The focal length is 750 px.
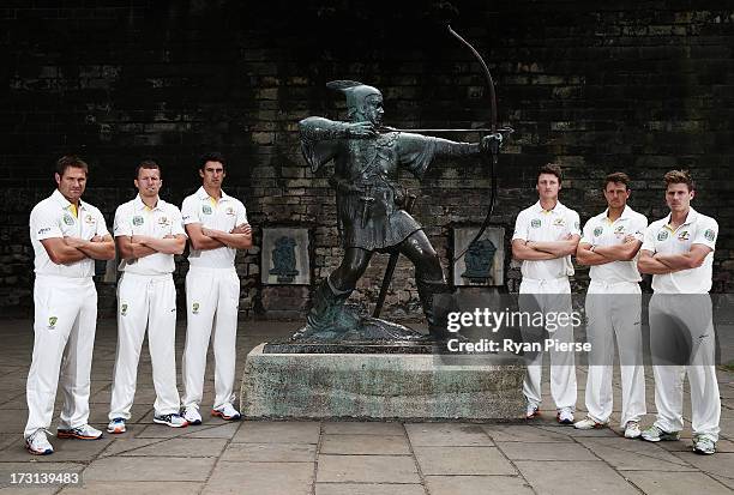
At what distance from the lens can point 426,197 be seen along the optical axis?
38.1ft

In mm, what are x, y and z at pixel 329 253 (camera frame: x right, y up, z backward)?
(-586, -93, -11609)

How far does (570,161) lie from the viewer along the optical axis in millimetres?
11508

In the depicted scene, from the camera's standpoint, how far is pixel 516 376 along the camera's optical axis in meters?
4.77

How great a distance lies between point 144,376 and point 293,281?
16.1 ft

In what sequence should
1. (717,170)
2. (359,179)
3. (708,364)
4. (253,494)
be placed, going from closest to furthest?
(253,494)
(708,364)
(359,179)
(717,170)

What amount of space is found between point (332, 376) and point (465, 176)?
7313 millimetres

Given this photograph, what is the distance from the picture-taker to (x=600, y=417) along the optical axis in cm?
472

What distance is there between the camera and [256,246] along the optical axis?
1166 centimetres

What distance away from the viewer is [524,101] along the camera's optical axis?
1151 centimetres

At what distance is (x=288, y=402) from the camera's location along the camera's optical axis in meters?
4.77

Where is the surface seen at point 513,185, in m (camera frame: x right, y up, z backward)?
(2.27, 0.96, -11.55)

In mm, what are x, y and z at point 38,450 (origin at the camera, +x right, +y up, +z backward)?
(-1727, -1067, -3938)

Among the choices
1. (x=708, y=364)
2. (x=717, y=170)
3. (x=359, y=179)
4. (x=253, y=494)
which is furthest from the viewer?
(x=717, y=170)

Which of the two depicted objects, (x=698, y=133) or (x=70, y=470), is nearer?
(x=70, y=470)

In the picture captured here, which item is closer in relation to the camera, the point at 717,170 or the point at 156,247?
the point at 156,247

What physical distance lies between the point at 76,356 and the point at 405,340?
2.05m

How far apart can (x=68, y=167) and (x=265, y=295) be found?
294 inches

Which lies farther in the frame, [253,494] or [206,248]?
[206,248]

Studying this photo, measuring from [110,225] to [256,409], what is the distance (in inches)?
299

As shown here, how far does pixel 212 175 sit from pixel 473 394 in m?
2.22

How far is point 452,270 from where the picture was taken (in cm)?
1148

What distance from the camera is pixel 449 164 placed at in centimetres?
1159
